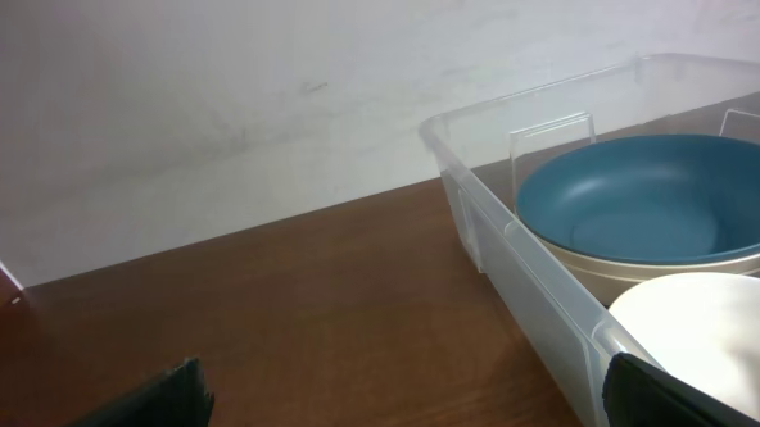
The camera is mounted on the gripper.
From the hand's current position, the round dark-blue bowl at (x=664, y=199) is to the right.
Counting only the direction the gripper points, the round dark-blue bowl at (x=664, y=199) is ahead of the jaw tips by 29 cm.
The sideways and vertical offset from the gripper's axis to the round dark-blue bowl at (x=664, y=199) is 23 cm right and 7 cm down.
